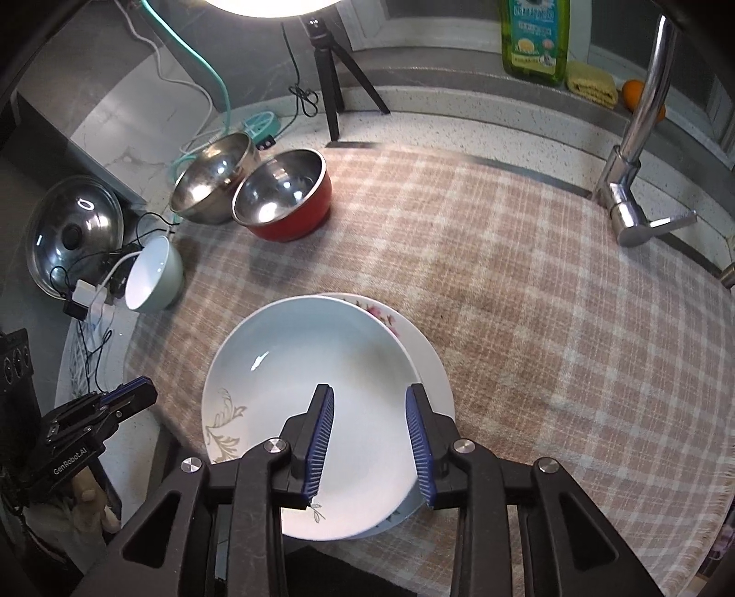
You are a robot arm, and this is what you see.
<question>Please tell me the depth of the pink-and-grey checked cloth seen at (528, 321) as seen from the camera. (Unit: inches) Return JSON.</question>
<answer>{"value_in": 8}</answer>
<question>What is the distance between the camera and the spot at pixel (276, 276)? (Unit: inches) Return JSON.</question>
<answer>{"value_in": 11}</answer>
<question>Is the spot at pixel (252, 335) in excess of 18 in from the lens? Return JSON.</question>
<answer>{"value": false}</answer>
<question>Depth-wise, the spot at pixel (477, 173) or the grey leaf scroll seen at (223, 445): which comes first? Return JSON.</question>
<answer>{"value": "grey leaf scroll seen at (223, 445)"}</answer>
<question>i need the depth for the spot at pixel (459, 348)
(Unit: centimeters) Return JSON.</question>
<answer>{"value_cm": 22}</answer>
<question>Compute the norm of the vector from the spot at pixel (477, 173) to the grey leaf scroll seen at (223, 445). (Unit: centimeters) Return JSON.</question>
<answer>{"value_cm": 37}</answer>
